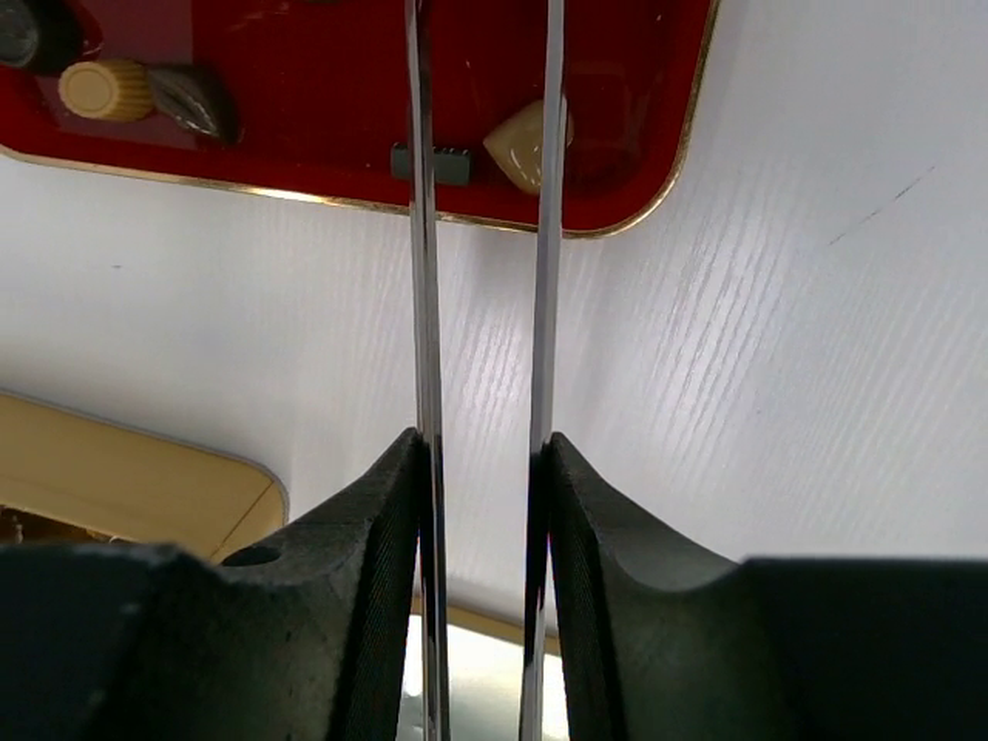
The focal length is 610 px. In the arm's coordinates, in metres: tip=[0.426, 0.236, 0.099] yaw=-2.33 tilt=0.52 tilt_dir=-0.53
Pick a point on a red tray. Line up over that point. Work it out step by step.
Red tray: at (314, 73)
Spot straight below the gripper: (518, 339)
Gap right in the picture ≈ -0.069 m
Gap up in the picture ≈ 0.090 m
Picture right, in the arm's axes = (cos(yaw), sin(yaw)) = (cos(-2.33), sin(-2.33)) = (-0.688, -0.725)
Picture up, in the arm's axes = (-sin(yaw), cos(yaw)) = (0.725, -0.688)
Move = gap right × picture right + gap up × picture up = -0.069 × (-0.688, -0.725) + 0.090 × (0.725, -0.688) = (0.113, -0.012) m
Goal = tip + move = (0.426, 0.236) + (0.113, -0.012) = (0.539, 0.224) m
Distance to move = √(0.113² + (-0.012)²) = 0.114 m
Already lined up (within 0.02 m)? 0.114 ≥ 0.02, so no
